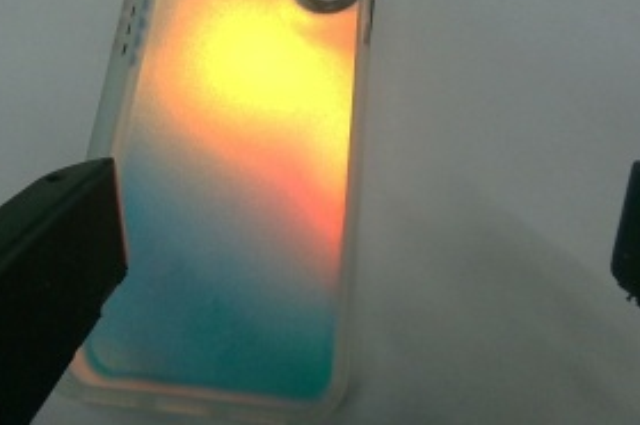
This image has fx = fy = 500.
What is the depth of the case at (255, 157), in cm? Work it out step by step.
Real span ~ 7.6 cm
Opposite edges: (91, 146), (358, 164)
Span in pixels = sqrt((358 - 91)**2 + (164 - 146)**2) = 268 px
Distance from the camera = focal length * real span / span in pixels = 500 * 7.6 / 268 = 14.2 cm
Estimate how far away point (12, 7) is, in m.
0.159
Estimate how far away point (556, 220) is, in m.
0.125
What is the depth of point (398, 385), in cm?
11.7
